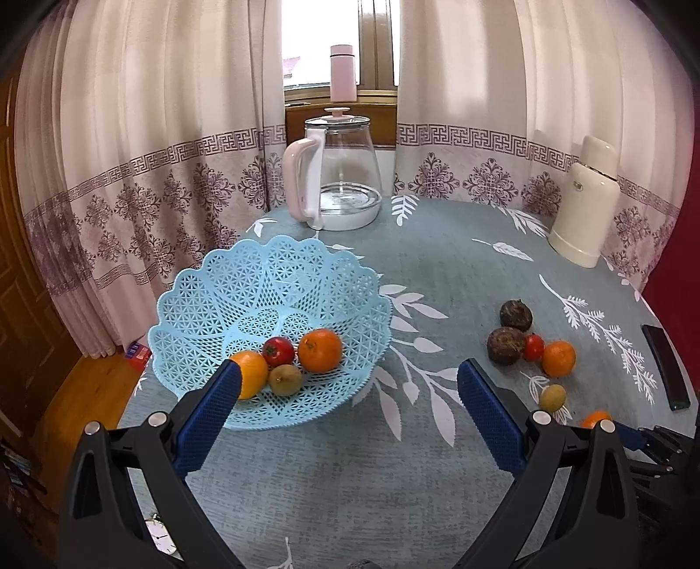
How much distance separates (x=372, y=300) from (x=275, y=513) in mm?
200

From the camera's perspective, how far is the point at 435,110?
1.595ft

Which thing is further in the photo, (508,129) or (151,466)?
(508,129)

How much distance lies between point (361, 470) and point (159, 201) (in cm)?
79.5

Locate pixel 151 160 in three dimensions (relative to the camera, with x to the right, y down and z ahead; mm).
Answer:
(-538, -345, 532)

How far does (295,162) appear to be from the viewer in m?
0.35

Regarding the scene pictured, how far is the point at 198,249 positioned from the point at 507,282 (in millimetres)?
745

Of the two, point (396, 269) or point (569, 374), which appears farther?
point (396, 269)

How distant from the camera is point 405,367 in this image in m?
0.24

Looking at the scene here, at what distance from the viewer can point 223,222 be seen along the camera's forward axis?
659 mm

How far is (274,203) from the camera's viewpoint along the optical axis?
25.99 inches

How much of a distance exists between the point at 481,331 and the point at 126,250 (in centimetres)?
106.3

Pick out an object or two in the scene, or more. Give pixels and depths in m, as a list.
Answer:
- basket [210,315]: 0.259 m
- kiwi [285,380]: 0.202 m
- tablecloth [350,482]: 0.152 m
- tomato [278,351]: 0.219 m

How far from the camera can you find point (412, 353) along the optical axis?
0.25m

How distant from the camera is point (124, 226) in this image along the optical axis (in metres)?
0.69

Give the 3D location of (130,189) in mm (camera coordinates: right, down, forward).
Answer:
(-749, -335, 661)

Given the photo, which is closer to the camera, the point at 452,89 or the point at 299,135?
the point at 452,89

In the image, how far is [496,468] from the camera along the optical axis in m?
0.15
